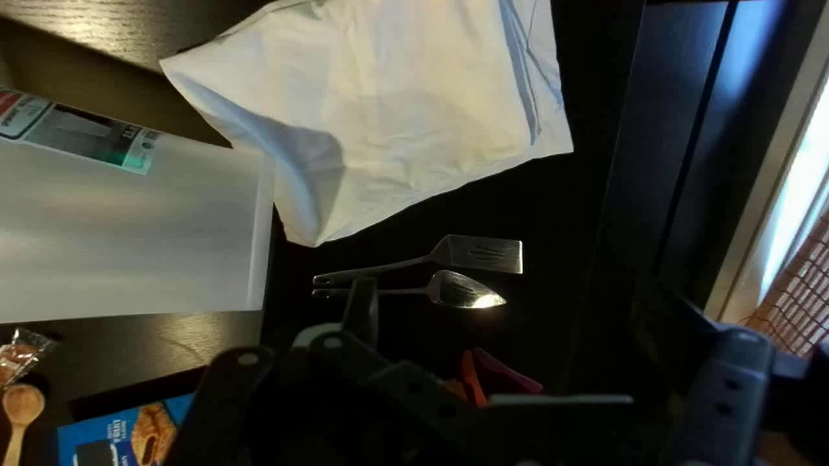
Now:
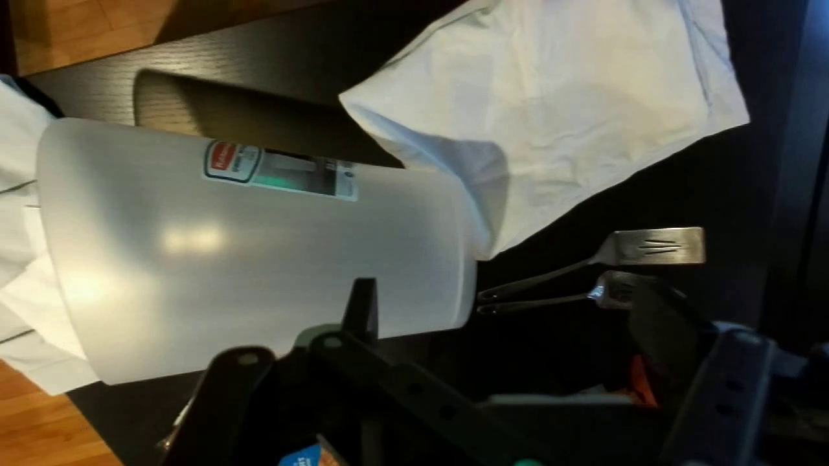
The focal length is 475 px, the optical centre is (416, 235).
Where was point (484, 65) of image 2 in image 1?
[319, 56]
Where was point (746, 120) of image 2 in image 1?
[570, 149]
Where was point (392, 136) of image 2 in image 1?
[216, 111]
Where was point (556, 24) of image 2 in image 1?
[392, 29]
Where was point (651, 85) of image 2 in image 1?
[482, 104]
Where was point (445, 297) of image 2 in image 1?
[236, 281]
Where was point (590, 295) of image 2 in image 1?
[424, 290]
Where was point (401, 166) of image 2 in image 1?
[227, 144]
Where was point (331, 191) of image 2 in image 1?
[119, 161]
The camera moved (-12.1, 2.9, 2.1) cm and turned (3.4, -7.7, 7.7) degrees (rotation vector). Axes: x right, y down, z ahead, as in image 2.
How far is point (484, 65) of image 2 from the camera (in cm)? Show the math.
In image 1: (319, 56)
Lens distortion: small
Without the rotation = (319, 56) rotated by (-3.4, 7.7, -7.7) degrees = (365, 101)
Shift in x = 365 - 484 = -119 px
Pixels from centre = 365 - 416 = -51 px
Depth = (focal length × move right - pixels from centre × move ahead) / shift = (475 × (-12.1) - (-51) × 2.1) / (-119) = (-5747.5 - (-107.1)) / (-119) = -5640.4 / (-119) = 47.4 cm
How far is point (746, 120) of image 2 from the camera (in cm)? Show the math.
In image 1: (570, 149)
Lens distortion: small
Without the rotation = (570, 149) rotated by (-3.4, 7.7, -7.7) degrees = (630, 149)
Shift in x = 630 - 746 = -116 px
Pixels from centre = 630 - 416 = 214 px
Depth = (focal length × move right - pixels from centre × move ahead) / shift = (475 × (-12.1) - 214 × 2.1) / (-116) = (-5747.5 - 449.4) / (-116) = -6196.9 / (-116) = 53.4 cm
